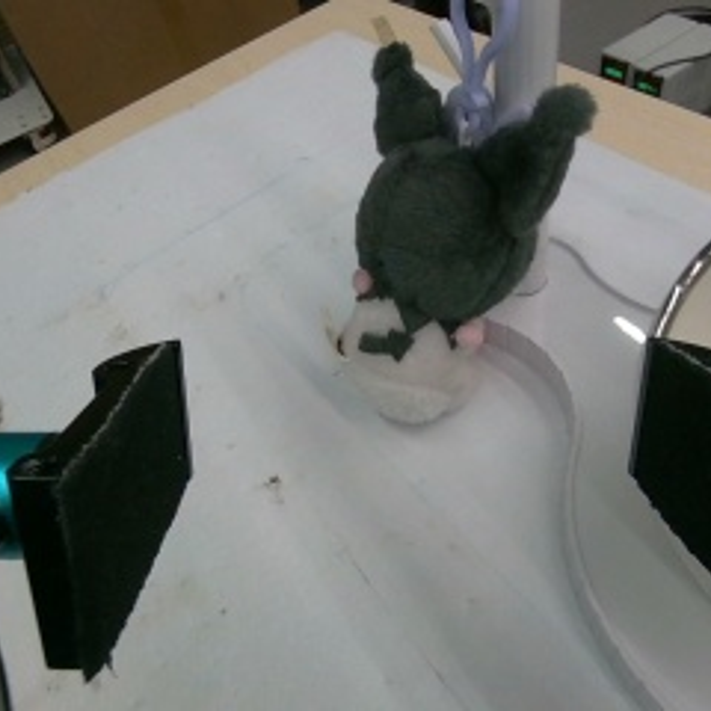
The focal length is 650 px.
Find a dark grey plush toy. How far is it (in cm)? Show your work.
Location: (460, 199)
Endpoints: (365, 194), (538, 235)
Size in pixels = √((538 − 365)² + (235 − 194)²) = 178 px
Actual size ≈ 5.8 cm
Depth = focal length × actual size ÷ size in pixels = 650 × 5.8 ÷ 178 = 21.2 cm
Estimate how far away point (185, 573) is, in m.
0.239
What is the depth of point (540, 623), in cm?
20.4
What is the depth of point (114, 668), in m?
0.222
